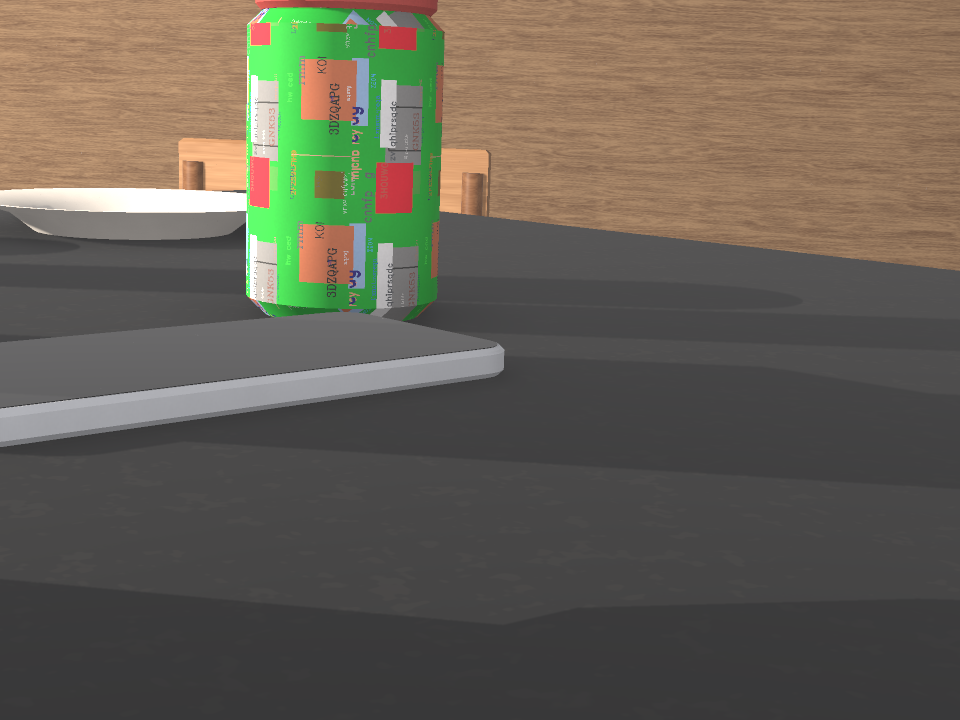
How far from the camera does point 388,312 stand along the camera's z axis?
1.522 feet

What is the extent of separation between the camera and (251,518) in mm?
249

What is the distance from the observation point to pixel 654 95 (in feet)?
8.847

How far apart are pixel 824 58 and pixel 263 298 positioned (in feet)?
7.695

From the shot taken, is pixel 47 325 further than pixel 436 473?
Yes

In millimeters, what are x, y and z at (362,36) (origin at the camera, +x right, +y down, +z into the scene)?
(-37, -101, 442)

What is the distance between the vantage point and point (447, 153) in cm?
184.3

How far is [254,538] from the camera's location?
0.238 meters

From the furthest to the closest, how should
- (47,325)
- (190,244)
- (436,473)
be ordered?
(190,244) → (47,325) → (436,473)

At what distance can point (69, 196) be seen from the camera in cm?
79.5

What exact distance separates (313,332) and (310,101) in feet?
0.292

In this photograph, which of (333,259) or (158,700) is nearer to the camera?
(158,700)

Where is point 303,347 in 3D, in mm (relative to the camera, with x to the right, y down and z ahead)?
(-46, -3, 372)

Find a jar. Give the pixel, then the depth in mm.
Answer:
[343, 156], 448 mm

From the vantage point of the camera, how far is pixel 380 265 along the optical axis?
0.457 m

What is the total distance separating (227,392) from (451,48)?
2.494 m

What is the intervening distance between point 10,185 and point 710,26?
4.775ft

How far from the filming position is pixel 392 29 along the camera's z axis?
445 mm
